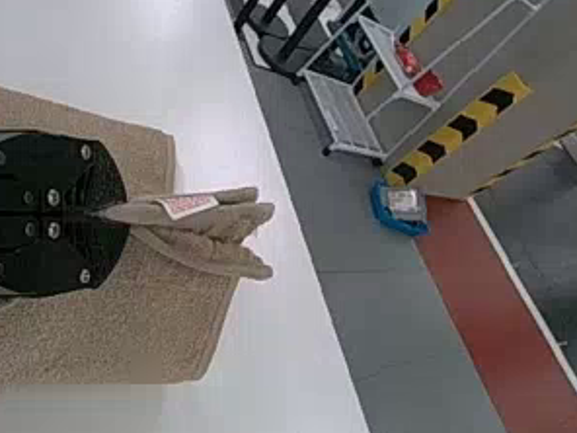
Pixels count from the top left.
Question: How much distance separates the camera from point (x=422, y=143)?
Options: 101 centimetres | 221 centimetres
Answer: 221 centimetres

Question: How far off is point (x=554, y=229) from whoever took this picture?
Options: 594 centimetres | 367 centimetres
Answer: 367 centimetres

Question: Give the depth of point (x=535, y=318) relative to the camera.
Options: 988 centimetres | 1942 centimetres | 256 centimetres | 503 centimetres
Answer: 256 centimetres

Question: please estimate depth for point (x=484, y=207)
Options: 304 centimetres | 69 centimetres | 145 centimetres | 634 centimetres
Answer: 304 centimetres

Question: Find the distance between point (x=390, y=418) and the camera.
Options: 150 centimetres | 273 centimetres | 45 centimetres | 82 centimetres
Answer: 150 centimetres

Question: Can you tell if point (x=468, y=71) is closer to the camera than point (x=178, y=53)?
Options: Yes | No
Answer: No

Question: Calculate the distance from point (x=535, y=318) to point (x=554, y=229).
Options: 146 centimetres | 85 centimetres
Answer: 146 centimetres

Question: How far is it from point (x=390, y=418) over to point (x=484, y=207)?
Options: 333 centimetres | 555 centimetres | 200 centimetres
Answer: 200 centimetres

